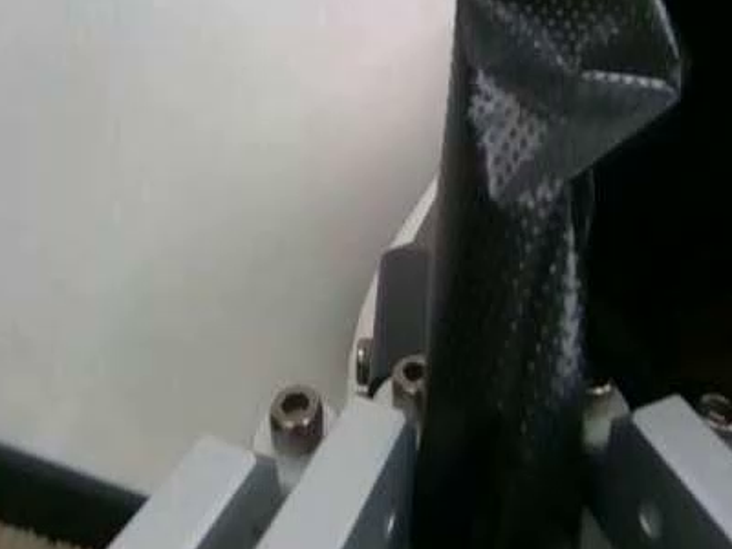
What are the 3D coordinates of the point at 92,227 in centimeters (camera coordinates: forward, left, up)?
(36.0, 16.0, 2.1)

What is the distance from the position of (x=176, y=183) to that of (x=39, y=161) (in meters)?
0.071

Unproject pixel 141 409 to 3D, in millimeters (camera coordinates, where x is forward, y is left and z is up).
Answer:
(430, 155, -70)

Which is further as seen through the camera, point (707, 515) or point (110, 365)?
point (110, 365)

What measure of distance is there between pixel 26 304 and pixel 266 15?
0.200 metres

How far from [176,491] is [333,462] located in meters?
0.021

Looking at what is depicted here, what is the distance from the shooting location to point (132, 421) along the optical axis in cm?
43.5

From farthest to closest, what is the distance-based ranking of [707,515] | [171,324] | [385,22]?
[171,324], [385,22], [707,515]

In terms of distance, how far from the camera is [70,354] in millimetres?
399

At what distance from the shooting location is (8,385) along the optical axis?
1.323 ft

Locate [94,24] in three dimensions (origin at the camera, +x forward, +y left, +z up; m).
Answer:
(0.310, 0.139, 0.096)

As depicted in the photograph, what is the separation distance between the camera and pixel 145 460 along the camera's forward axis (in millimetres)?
456

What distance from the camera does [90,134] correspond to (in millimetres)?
335

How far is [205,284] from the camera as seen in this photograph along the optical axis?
1.281 feet

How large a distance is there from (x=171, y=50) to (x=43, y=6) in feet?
0.199

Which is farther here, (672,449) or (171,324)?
(171,324)

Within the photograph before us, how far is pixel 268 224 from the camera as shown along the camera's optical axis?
0.378 metres

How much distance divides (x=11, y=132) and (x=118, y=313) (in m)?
0.103

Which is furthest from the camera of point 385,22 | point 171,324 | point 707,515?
point 171,324

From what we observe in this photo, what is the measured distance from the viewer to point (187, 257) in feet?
1.242

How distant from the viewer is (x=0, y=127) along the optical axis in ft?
1.066

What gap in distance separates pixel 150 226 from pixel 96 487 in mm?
180

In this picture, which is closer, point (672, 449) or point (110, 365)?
point (672, 449)
